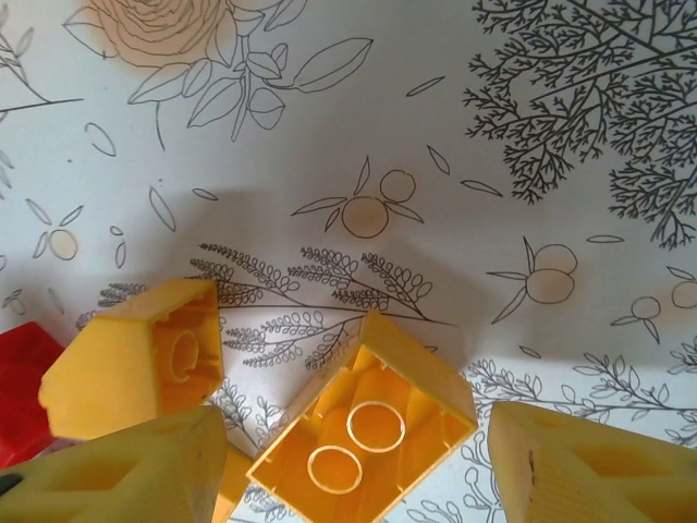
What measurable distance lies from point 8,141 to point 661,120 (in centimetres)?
16.6

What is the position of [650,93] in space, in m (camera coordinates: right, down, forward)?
(0.064, -0.036, 0.090)

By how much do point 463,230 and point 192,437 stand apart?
0.074 metres

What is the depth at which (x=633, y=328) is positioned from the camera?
10.2cm

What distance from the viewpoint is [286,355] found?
0.391 feet

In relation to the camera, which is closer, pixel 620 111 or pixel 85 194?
pixel 620 111

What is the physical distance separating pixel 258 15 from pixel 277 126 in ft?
0.084

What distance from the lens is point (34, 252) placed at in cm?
12.6

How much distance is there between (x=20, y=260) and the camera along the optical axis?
0.418 ft

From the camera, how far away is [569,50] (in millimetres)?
91

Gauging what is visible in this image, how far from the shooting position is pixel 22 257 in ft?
0.416

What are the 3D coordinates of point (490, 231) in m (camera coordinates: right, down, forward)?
(0.033, -0.007, 0.102)

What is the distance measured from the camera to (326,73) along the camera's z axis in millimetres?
100

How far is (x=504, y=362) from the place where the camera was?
0.358ft

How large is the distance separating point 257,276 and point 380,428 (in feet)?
0.165

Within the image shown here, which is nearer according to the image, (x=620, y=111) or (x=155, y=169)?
(x=620, y=111)

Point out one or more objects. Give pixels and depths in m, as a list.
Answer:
- upturned yellow brick (365, 430): 0.098 m
